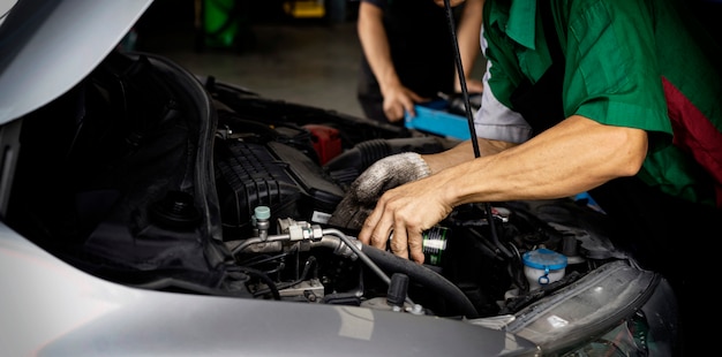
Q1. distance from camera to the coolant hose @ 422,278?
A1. Around 150 centimeters

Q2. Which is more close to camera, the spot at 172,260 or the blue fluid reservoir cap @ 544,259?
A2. The spot at 172,260

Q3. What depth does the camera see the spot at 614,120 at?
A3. Around 146 centimeters

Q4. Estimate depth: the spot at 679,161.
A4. Around 164 centimeters

